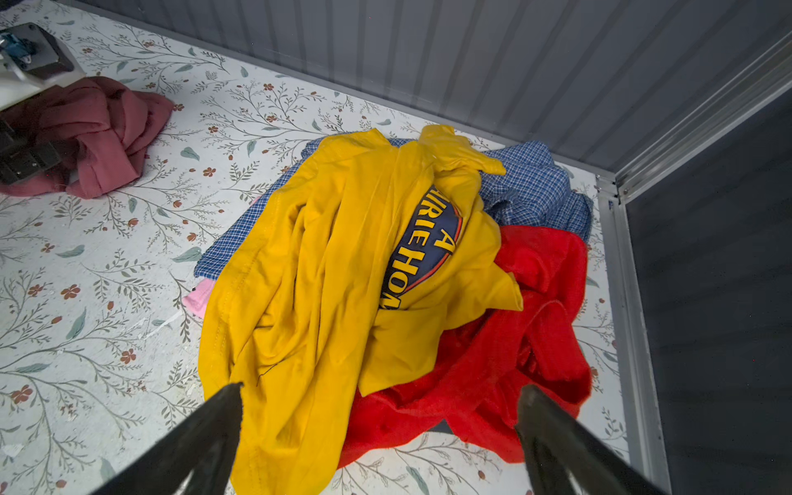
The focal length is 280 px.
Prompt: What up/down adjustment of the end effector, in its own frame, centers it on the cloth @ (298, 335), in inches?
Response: You'd move 3.8in down.

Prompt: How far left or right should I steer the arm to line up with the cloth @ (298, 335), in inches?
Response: Close to 2.9in to the left.

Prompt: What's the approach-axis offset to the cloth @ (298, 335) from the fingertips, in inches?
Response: I'd say 5.0in.

